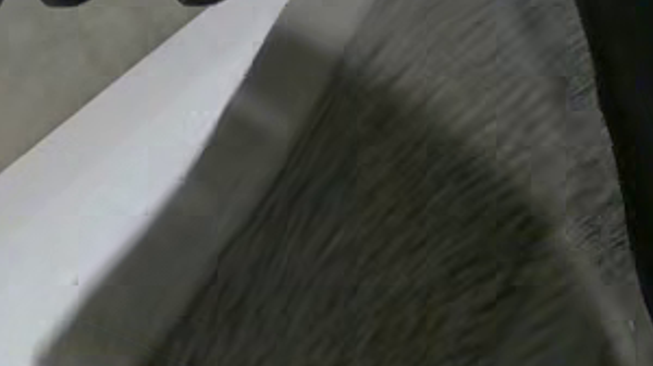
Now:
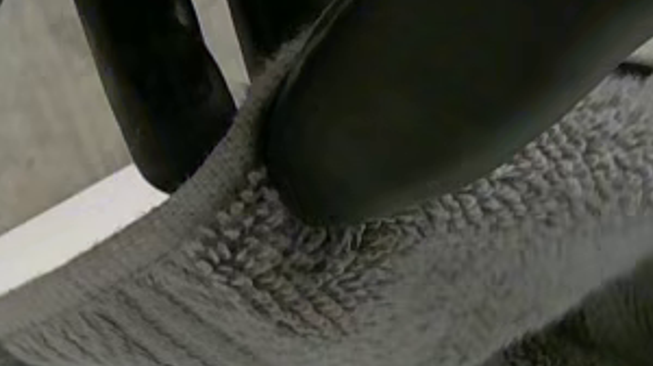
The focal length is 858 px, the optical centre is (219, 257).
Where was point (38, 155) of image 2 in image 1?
[51, 62]
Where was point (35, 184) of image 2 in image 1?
[55, 92]
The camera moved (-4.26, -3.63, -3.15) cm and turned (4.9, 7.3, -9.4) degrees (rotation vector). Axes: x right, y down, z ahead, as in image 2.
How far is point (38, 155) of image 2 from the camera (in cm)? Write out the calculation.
In image 1: (51, 62)
Lens distortion: small
Corrected for the turn = (51, 62) rotated by (-4.9, -7.3, 9.4) degrees = (-33, 99)
Disparity in x = -33 - 38 = -71 px
Pixels from centre = -33 - 219 = -252 px
Depth = (focal length * move right - pixels from centre * move ahead) / disparity = (858 * (-4.26) - (-252) * (-3.15)) / (-71) = (-3655.08 - 793.8) / (-71) = -4448.88 / (-71) = 62.7 cm
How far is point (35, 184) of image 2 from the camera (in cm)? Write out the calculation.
In image 1: (55, 92)
Lens distortion: small
Corrected for the turn = (55, 92) rotated by (-4.9, -7.3, 9.4) degrees = (-34, 129)
Disparity in x = -34 - 35 = -69 px
Pixels from centre = -34 - 219 = -253 px
Depth = (focal length * move right - pixels from centre * move ahead) / disparity = (858 * (-4.26) - (-253) * (-3.15)) / (-69) = (-3655.08 - 796.95) / (-69) = -4452.03 / (-69) = 64.5 cm
